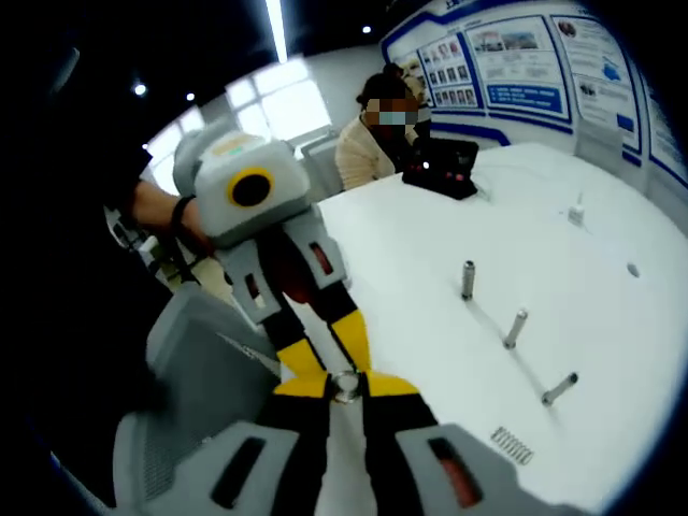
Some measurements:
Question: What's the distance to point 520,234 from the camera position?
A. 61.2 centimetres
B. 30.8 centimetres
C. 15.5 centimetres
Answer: B

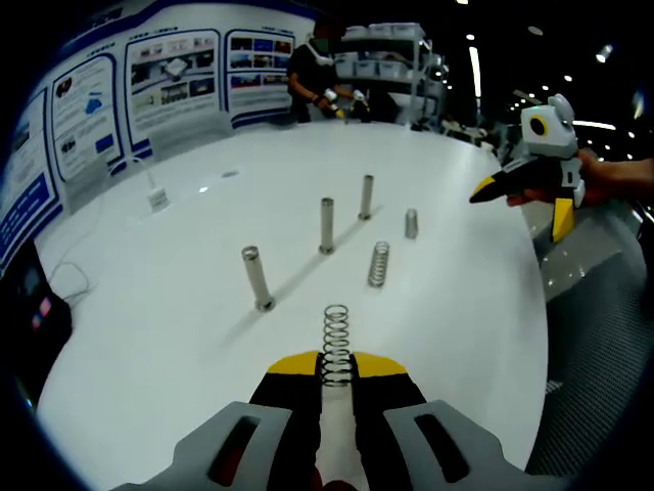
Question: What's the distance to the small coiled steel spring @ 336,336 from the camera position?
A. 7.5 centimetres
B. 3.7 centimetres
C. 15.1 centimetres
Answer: C

